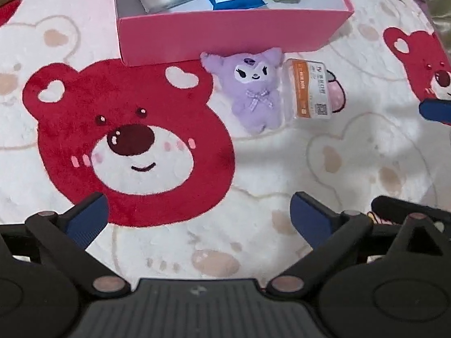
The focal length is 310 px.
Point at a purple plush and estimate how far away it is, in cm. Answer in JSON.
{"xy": [248, 78], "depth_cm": 36.2}
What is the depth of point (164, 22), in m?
0.294
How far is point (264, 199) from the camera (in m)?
0.352
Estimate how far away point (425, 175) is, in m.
0.382
